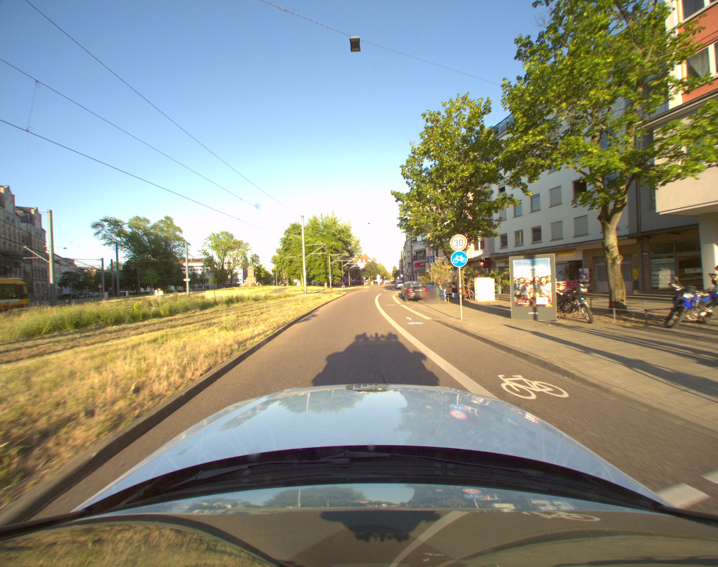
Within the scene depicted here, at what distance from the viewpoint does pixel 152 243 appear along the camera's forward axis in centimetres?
6838

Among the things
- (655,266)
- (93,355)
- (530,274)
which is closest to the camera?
(93,355)

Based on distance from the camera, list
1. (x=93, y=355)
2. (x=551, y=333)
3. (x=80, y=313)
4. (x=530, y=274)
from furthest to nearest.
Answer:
(x=80, y=313), (x=530, y=274), (x=551, y=333), (x=93, y=355)

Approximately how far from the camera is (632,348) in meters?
5.40

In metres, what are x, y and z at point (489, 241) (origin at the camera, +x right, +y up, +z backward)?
(14.35, 4.62, -30.74)

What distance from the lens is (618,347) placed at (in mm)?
5525

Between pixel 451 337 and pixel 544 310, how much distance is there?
15.3ft

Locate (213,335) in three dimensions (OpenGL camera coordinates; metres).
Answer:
(-4.12, -1.44, -7.33)

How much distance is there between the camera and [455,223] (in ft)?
66.3

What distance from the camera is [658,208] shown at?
38.6 ft

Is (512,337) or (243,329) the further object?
(243,329)

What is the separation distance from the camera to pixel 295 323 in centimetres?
1019

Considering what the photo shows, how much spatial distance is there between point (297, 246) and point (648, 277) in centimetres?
5094

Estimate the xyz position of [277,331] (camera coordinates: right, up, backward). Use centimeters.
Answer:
(-265, -150, -822)

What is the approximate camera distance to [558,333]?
6978mm

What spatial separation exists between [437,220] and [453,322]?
10.8 metres

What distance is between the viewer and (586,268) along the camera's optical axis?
20.7m

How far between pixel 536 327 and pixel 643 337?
7.22 feet

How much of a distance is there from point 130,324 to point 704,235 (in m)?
25.2

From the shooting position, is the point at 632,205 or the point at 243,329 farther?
the point at 632,205

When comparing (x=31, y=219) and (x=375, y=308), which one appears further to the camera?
(x=31, y=219)

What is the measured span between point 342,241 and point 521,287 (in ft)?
155

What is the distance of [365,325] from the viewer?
9.46 m
